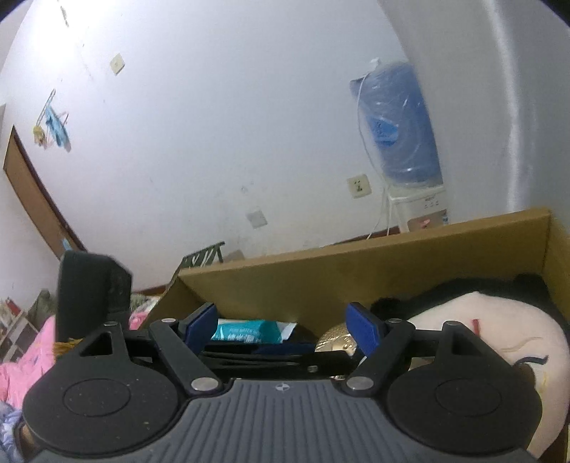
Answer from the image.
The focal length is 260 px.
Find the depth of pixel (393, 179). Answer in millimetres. 962 millimetres
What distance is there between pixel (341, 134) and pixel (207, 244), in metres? 0.946 metres
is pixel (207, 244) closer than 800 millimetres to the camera no
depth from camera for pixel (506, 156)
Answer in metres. 0.219 metres
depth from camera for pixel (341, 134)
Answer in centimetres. 98.9 centimetres
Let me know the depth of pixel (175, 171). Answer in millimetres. 1242 millimetres
